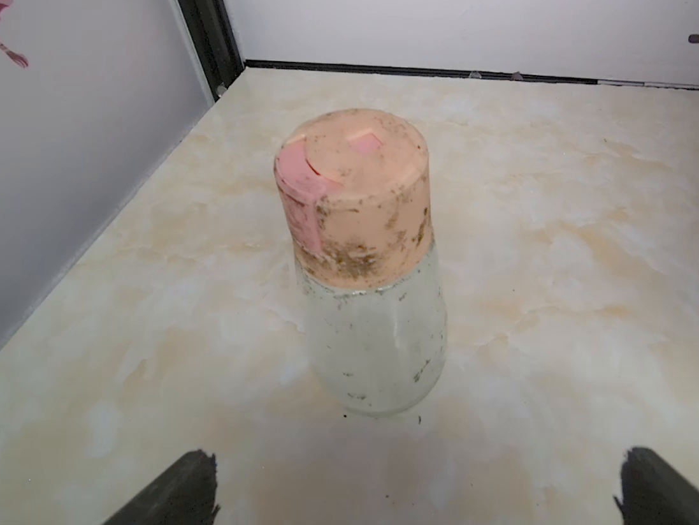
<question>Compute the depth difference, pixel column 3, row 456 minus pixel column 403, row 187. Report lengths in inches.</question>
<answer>4</answer>
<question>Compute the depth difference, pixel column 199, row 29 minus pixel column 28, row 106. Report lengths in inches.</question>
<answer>4</answer>
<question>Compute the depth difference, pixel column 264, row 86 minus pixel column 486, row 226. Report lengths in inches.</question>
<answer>5</answer>
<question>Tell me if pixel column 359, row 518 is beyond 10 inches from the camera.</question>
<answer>no</answer>
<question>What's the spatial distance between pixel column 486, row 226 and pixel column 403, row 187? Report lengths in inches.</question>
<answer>6</answer>
